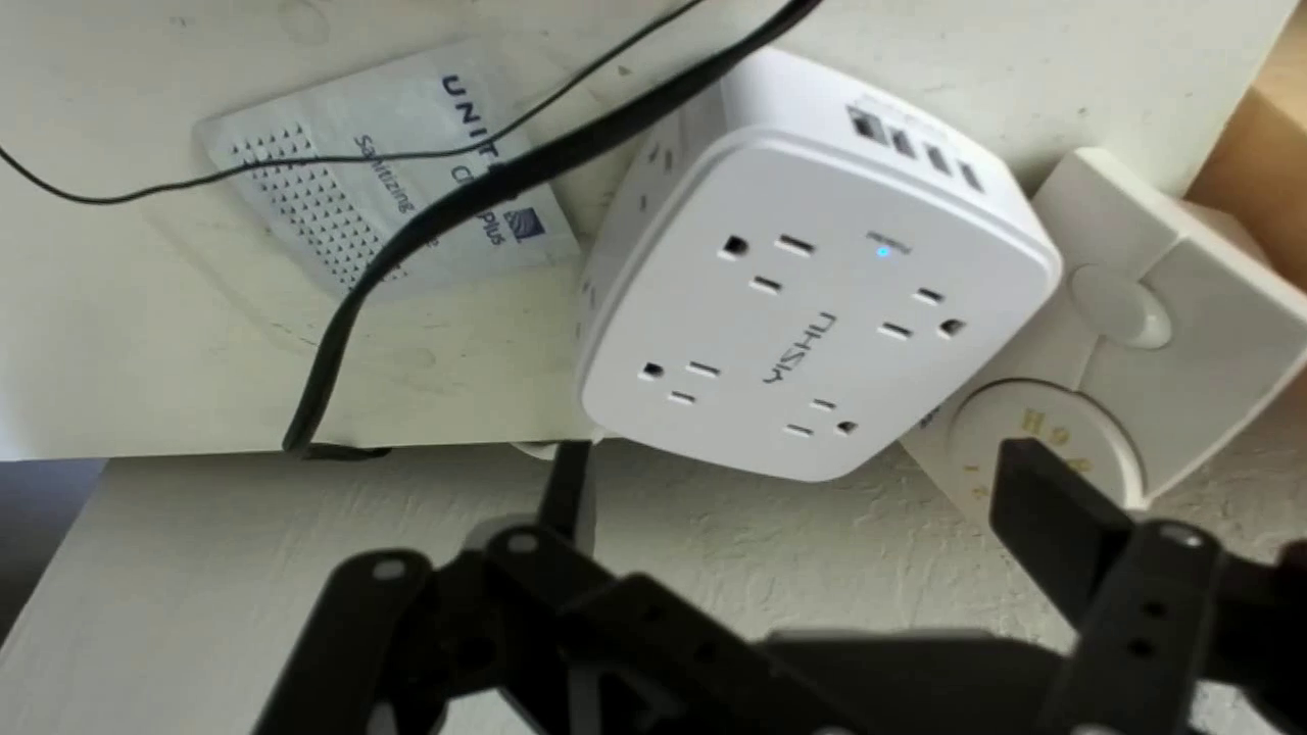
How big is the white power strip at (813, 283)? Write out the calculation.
True span ≈ 11.0 cm
Endpoints: (724, 464), (904, 103)
Apparent span = √((904 - 724)² + (464 - 103)²) = 403 px
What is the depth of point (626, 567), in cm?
29.8
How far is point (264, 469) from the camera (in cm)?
32.5
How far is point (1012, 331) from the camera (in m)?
0.186
